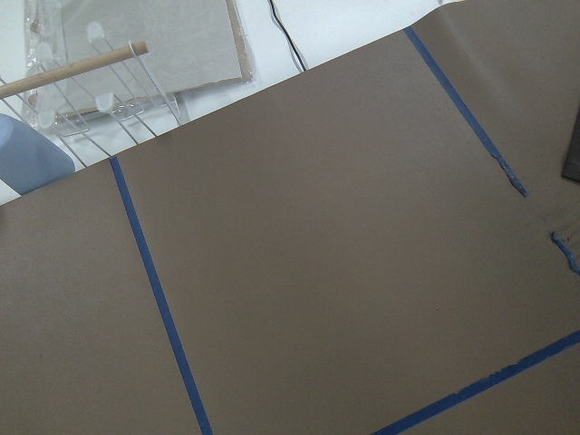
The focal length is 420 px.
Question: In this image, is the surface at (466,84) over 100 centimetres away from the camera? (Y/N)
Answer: N

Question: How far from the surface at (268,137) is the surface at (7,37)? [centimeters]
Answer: 54.7

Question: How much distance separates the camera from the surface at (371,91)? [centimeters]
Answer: 51.0

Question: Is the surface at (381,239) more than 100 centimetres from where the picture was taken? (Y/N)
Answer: N

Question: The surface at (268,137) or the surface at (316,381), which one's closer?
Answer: surface at (316,381)

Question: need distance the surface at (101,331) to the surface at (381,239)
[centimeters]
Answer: 31.4

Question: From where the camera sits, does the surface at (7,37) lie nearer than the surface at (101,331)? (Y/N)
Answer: N

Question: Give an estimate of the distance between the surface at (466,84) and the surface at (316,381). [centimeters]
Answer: 38.0

